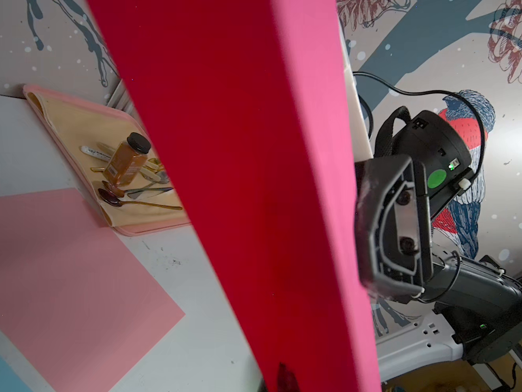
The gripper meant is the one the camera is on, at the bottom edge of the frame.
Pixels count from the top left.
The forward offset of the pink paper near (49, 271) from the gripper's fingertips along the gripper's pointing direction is 24.4cm.
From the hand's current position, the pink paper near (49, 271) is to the left.
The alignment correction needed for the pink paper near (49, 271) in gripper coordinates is 31.3cm to the left and 12.4cm down.
